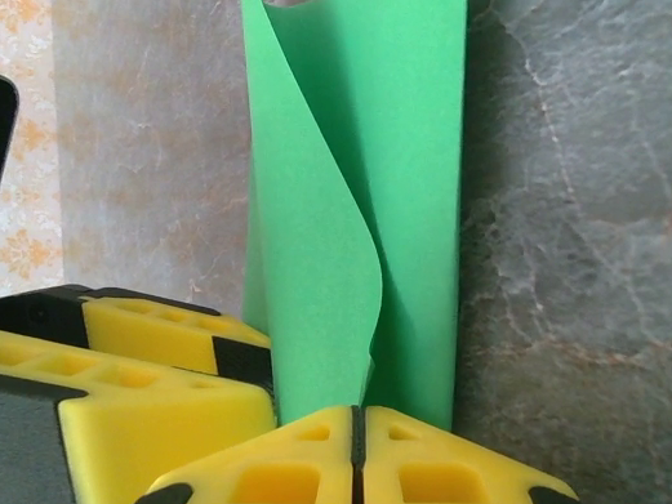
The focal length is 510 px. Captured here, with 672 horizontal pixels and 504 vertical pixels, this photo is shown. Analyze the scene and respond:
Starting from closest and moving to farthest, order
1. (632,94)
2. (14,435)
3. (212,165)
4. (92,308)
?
(632,94) < (14,435) < (92,308) < (212,165)

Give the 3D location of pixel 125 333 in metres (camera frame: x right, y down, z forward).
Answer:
(-0.057, 0.022, 0.141)

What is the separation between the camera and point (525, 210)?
0.075 metres

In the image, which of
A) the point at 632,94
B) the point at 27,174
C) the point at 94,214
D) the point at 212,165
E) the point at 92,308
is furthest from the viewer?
the point at 27,174

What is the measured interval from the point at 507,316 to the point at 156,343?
98 millimetres

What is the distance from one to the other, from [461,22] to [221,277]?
0.423 ft

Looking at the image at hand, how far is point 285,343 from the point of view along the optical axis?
0.107 meters

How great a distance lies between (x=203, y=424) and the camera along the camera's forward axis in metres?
0.097

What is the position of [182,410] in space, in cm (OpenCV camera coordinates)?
(-2.8, 2.9, 9.5)

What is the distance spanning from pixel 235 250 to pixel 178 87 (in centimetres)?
8.2

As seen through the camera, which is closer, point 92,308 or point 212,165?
point 92,308

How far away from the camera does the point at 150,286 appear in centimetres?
26.3

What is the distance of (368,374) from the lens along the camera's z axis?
0.309ft

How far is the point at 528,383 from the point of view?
3.02 inches

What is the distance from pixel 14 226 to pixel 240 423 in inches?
23.94

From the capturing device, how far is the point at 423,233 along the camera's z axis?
8.4cm

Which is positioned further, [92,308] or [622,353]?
[92,308]

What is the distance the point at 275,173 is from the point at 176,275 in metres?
0.139

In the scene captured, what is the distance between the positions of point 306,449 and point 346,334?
0.026 meters

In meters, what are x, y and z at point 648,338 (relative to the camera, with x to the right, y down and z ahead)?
(0.039, 0.011, 0.061)

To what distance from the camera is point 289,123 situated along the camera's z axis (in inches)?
3.85

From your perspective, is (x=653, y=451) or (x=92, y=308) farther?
(x=92, y=308)

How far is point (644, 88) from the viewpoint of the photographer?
0.195 ft
